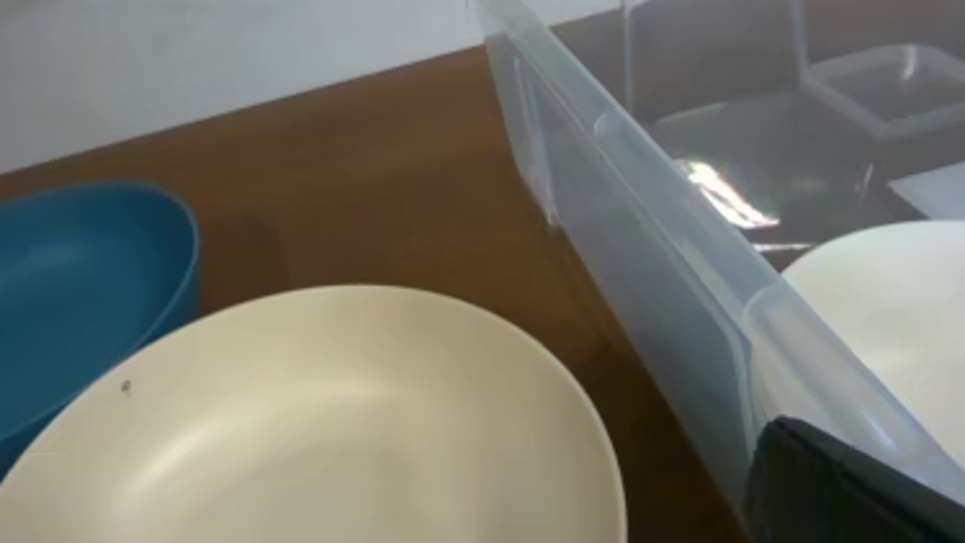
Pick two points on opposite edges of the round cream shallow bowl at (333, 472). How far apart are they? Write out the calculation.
Real span ≈ 19.5 cm
Edge pixels: (19, 460), (613, 460)
Apparent span = 613 - 19 = 594 px
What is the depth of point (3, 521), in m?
0.266
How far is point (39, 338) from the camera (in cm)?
43.2
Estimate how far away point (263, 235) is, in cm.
46.9
